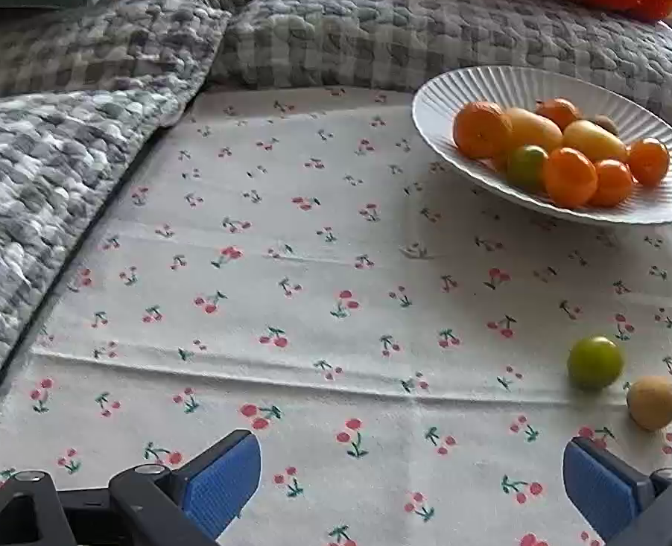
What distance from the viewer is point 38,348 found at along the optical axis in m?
0.259

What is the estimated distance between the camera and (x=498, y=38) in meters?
0.450

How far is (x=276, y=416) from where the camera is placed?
0.236 m

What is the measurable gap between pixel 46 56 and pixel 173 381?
0.362 m

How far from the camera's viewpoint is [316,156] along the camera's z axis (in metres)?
0.390

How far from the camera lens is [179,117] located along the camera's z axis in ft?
1.389

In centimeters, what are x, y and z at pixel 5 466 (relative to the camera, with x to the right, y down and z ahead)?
(-15.4, 8.3, 21.0)

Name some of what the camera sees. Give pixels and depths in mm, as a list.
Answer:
- small green fruit (594, 363): 235 mm
- tan fruit (653, 402): 218 mm

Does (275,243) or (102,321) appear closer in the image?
(102,321)

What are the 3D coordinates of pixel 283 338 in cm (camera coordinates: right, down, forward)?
(-2.6, 3.1, 26.9)

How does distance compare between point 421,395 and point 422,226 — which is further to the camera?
point 422,226

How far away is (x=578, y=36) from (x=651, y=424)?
15.35 inches

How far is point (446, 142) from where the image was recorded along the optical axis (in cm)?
34.2

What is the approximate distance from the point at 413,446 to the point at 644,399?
10.9 centimetres

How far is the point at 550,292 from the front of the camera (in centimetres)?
29.3

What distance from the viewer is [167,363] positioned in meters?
0.255

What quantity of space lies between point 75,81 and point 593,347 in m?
0.439

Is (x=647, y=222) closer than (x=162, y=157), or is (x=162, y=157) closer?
(x=647, y=222)
